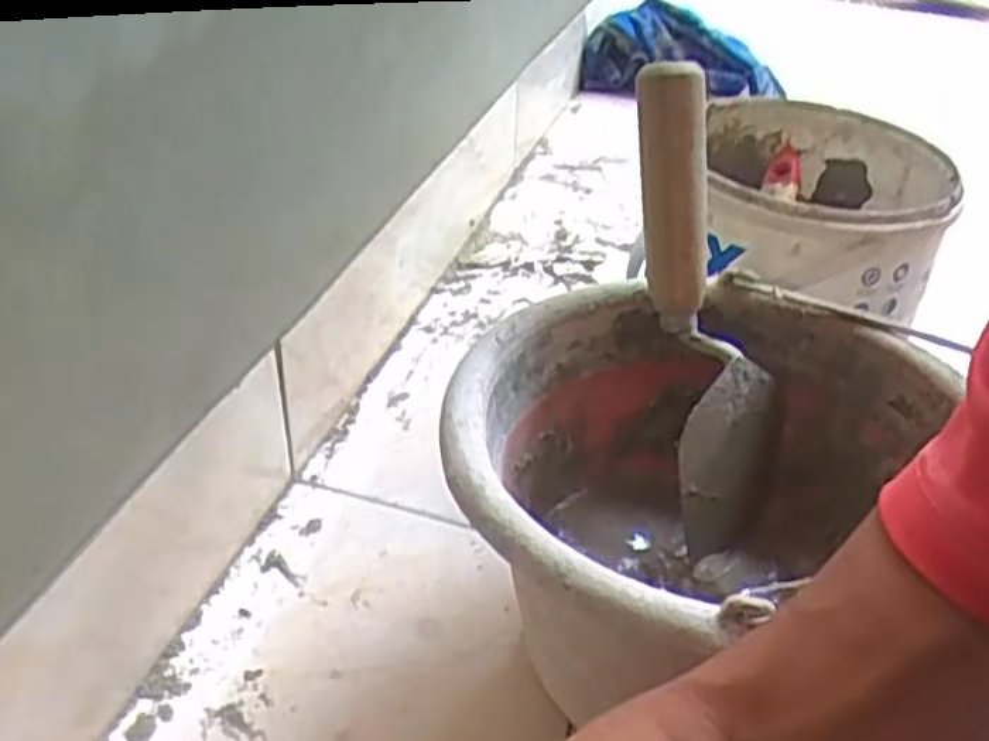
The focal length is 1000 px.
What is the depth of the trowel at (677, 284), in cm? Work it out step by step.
Endpoints: (662, 60), (732, 544)
Physical size ≈ 24.9 cm
Size in pixels = sqrt((732 - 662)^2 + (544 - 60)^2) = 489 px
Depth = focal length * physical size / size in pixels = 1000 * 24.9 / 489 = 50.9 cm
